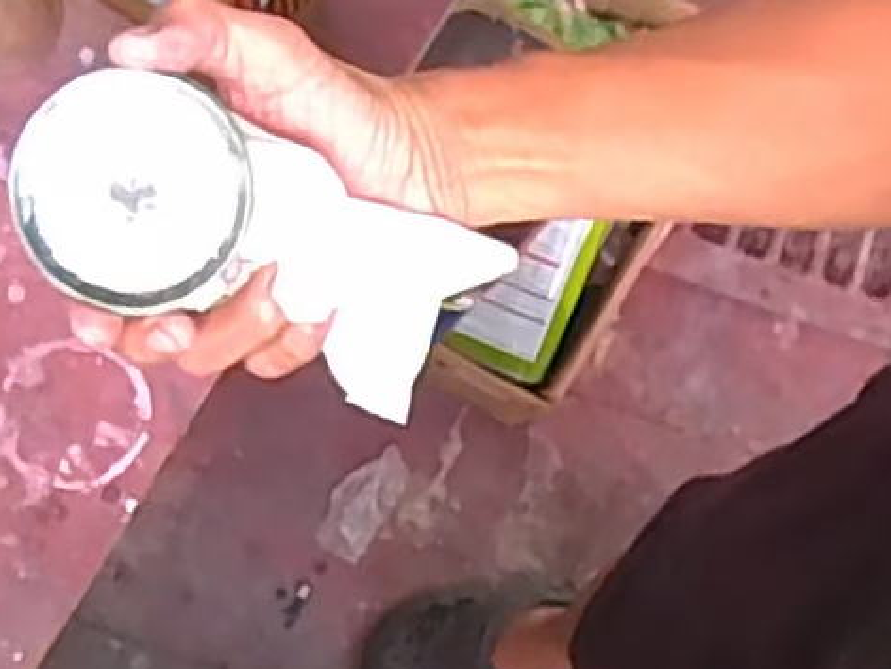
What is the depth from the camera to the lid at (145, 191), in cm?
40.7
